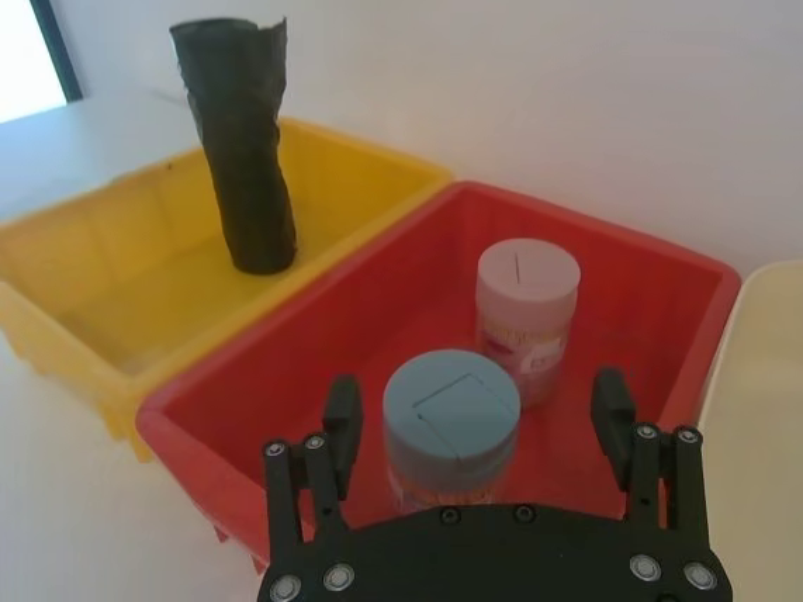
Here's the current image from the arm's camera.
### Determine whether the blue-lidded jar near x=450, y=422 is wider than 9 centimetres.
Nope.

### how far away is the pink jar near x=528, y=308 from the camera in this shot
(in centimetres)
22.7 centimetres.

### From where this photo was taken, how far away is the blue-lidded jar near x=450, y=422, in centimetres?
17.8 centimetres.

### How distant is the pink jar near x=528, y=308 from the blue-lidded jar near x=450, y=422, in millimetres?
67 millimetres.

